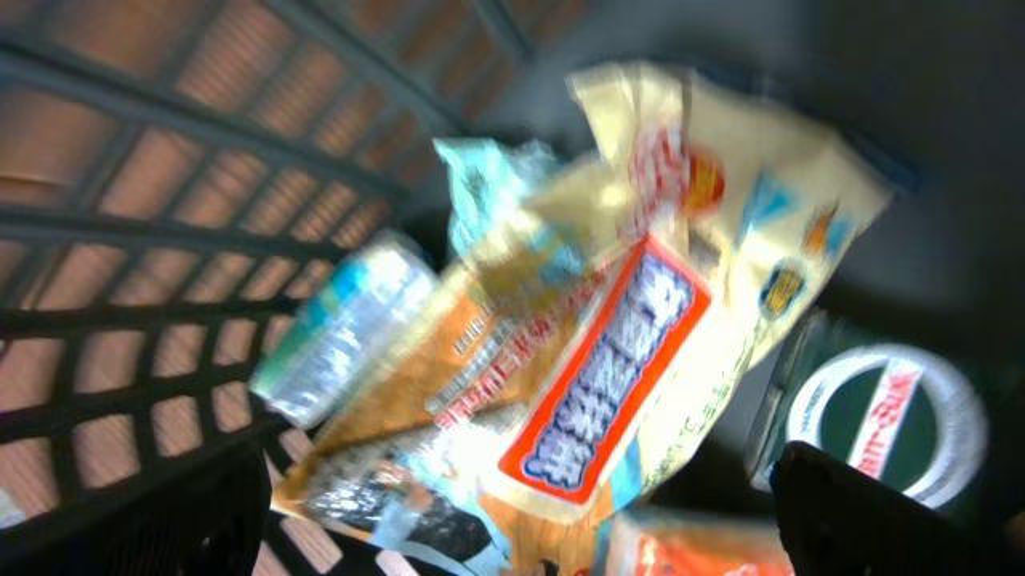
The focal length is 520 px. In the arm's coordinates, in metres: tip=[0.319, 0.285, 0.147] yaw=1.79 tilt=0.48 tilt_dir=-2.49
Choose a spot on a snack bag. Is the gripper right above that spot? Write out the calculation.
Snack bag: pixel (556, 376)
Going straight down, the gripper lands at: (564, 386)
Gap right in the picture ≈ -0.002 m
Gap up in the picture ≈ 0.003 m
Picture right, in the arm's axes = (cos(yaw), sin(yaw)) = (cos(1.79), sin(1.79)) = (-0.217, 0.976)
Picture up, in the arm's axes = (-sin(yaw), cos(yaw)) = (-0.976, -0.217)
Move = gap right × picture right + gap up × picture up = -0.002 × (-0.217, 0.976) + 0.003 × (-0.976, -0.217) = (-0.002, -0.003) m
Target = tip + move = (0.319, 0.285) + (-0.002, -0.003) = (0.317, 0.282) m
Length of the move = √((-0.002)² + (-0.003)²) = 0.004 m
Lined up (within 0.02 m)? 0.004 < 0.02, so yes
